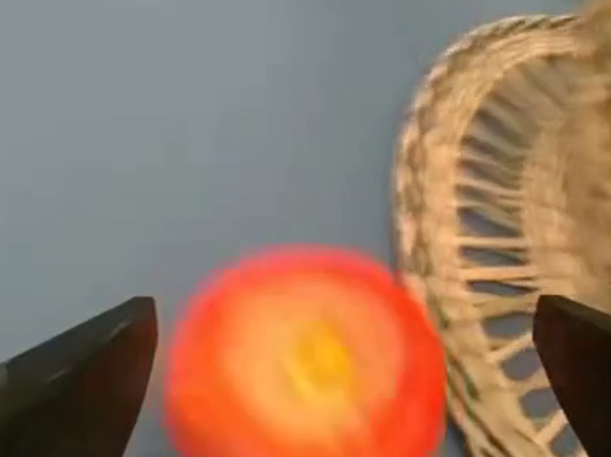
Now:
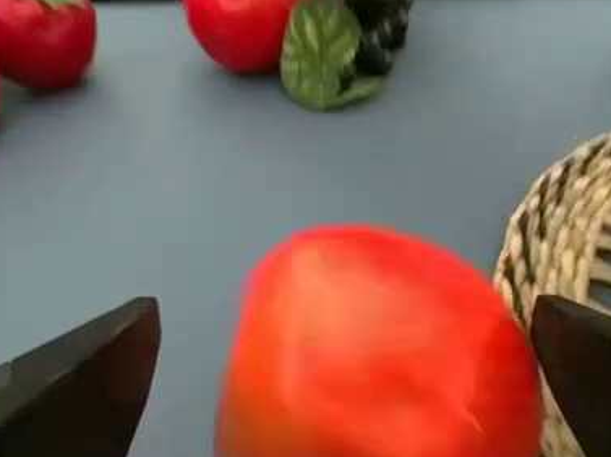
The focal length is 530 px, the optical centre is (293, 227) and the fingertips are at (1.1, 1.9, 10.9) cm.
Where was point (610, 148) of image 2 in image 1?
[506, 31]
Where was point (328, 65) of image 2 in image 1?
out of view
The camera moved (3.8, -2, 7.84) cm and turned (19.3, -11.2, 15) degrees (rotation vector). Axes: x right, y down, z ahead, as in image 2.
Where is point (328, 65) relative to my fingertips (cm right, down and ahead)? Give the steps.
In image 1: out of view, so can't triangulate
Estimated depth ≈ 26.9 cm
Right of the camera = (x − centre x) × depth / focal length = (328 − 293) × 26.9 / 530 = 1.8 cm
Down from the camera = (y − centre y) × depth / focal length = (65 − 227) × 26.9 / 530 = -8.2 cm
From the fingertips = (right, down, depth) − fingertips = (1.8, -8.2, 26.9) − (1.1, 1.9, 10.9) = (0.7, -10.1, 16.0) cm
If I closed now, would that point be between the fingertips? no
